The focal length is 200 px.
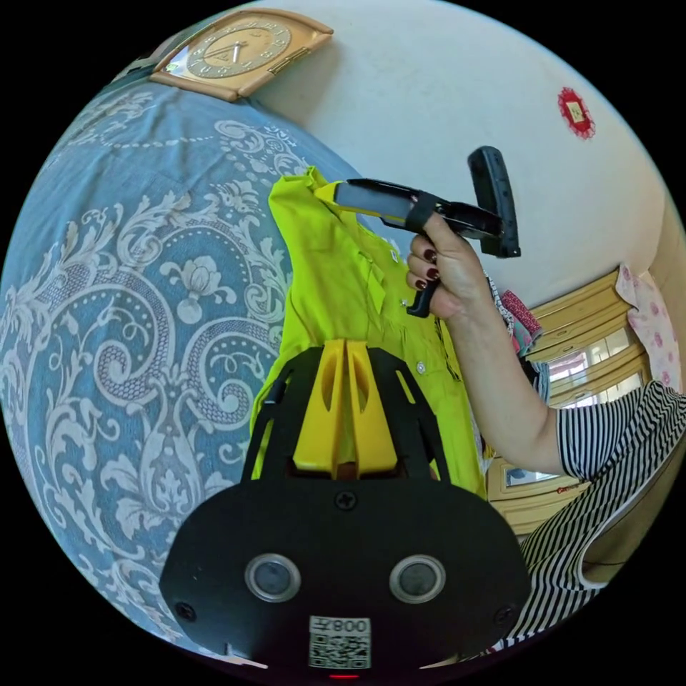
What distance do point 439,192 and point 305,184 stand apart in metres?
0.863

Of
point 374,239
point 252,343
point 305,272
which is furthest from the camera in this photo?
point 374,239

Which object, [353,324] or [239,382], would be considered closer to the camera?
[239,382]

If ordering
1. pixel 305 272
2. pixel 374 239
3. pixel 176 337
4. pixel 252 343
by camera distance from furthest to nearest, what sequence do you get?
pixel 374 239, pixel 305 272, pixel 252 343, pixel 176 337

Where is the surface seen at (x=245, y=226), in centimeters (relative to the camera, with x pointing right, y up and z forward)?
(-13.1, 16.1, 21.2)

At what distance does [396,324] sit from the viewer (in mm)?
398

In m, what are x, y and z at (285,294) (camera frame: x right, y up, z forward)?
(-0.074, 0.069, 0.233)

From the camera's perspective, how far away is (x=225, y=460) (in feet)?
0.421

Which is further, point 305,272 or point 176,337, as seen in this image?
point 305,272

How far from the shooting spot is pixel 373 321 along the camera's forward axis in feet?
1.079

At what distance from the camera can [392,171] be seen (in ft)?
2.184

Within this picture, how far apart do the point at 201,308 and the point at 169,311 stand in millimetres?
30

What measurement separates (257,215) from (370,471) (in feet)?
1.047

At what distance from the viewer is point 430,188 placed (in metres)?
0.725

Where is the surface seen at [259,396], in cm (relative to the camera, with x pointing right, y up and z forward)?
(-7.7, -4.1, 16.5)

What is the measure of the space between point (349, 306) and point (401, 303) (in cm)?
21.0

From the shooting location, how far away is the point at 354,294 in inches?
12.18

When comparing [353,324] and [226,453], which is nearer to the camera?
[226,453]

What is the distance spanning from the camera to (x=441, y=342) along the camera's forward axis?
59.4cm

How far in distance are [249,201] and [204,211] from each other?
0.271ft

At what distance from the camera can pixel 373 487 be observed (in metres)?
0.050

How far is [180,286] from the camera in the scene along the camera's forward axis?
0.457 ft

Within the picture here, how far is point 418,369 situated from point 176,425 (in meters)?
0.409
